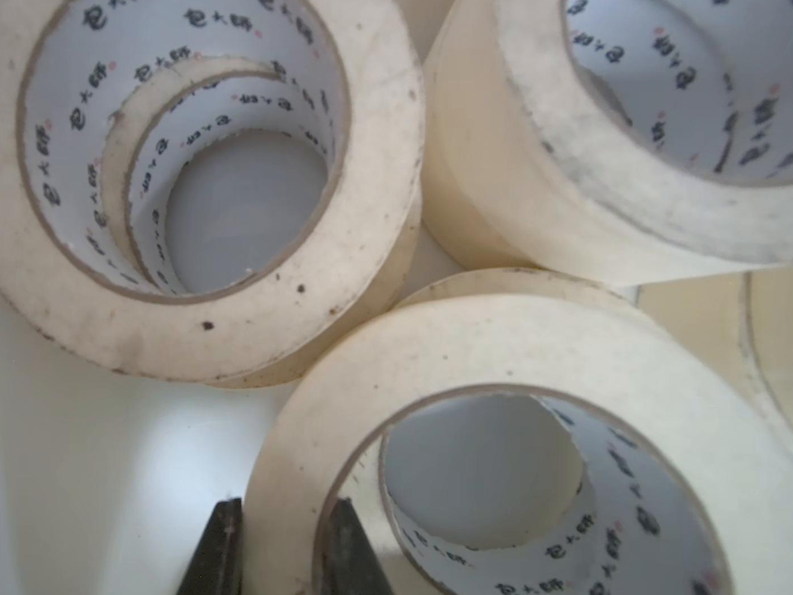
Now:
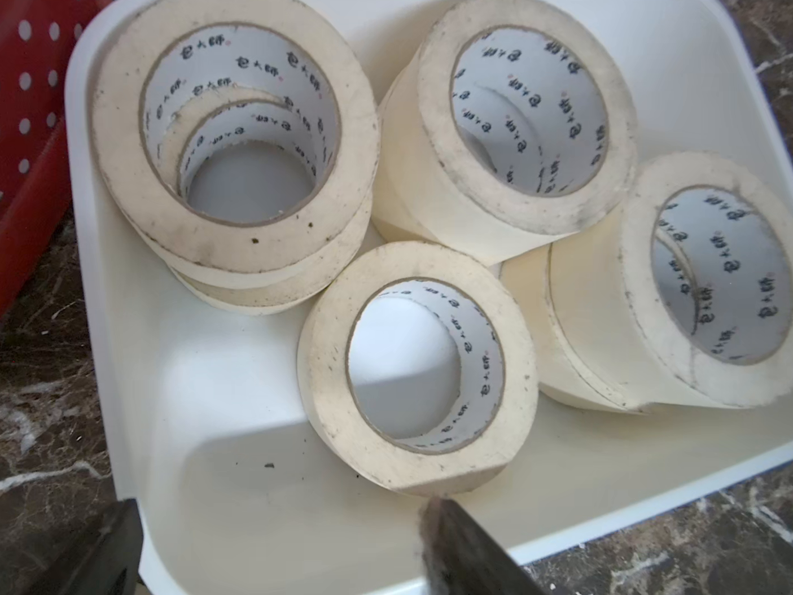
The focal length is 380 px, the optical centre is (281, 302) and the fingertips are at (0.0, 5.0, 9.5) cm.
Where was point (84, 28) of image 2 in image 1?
out of view
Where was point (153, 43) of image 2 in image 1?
[32, 12]
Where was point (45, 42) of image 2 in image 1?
out of view
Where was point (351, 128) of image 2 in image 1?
[368, 104]
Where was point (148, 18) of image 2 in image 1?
out of view
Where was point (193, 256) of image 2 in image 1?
[109, 359]
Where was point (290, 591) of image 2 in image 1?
out of view
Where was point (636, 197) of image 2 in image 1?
out of view
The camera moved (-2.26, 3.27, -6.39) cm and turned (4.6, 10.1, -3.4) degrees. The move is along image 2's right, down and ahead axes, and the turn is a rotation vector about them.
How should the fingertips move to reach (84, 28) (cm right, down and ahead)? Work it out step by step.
Match in image 1: out of view, so can't triangulate
Depth by eye ≈ 17.4 cm
Right of the camera ≈ -9.0 cm
Down from the camera ≈ -11.8 cm
From the fingertips = (right, down, depth) − fingertips = (-9.0, -11.8, 17.4) − (0.0, 5.0, 9.5) = (-9.0, -16.8, 7.9) cm
If I closed now, would that point be between the fingertips? no
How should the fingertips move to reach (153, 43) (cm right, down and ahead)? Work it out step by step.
Match in image 1: (32, 12)
Lens distortion: small
Corrected for the turn = (32, 12) rotated by (-4.6, -10.1, 3.4) degrees = (-37, 5)
Shift in x = -37 − 153 = -190 px
Pixels from centre = -37 − 281 = -318 px
Depth = (focal length × move right − pixels from centre × move ahead) / shift = (380 × (-2.26) − (-318) × (-6.39)) / (-190) = (-858.8 − 2032.02) / (-190) = -2890.82 / (-190) = 15.2 cm
Right of the camera ≈ -5.1 cm
Down from the camera ≈ -9.7 cm
From the fingertips = (right, down, depth) − fingertips = (-5.1, -9.7, 15.2) − (0.0, 5.0, 9.5) = (-5.1, -14.7, 5.7) cm
If I closed now, would that point be between the fingertips? no
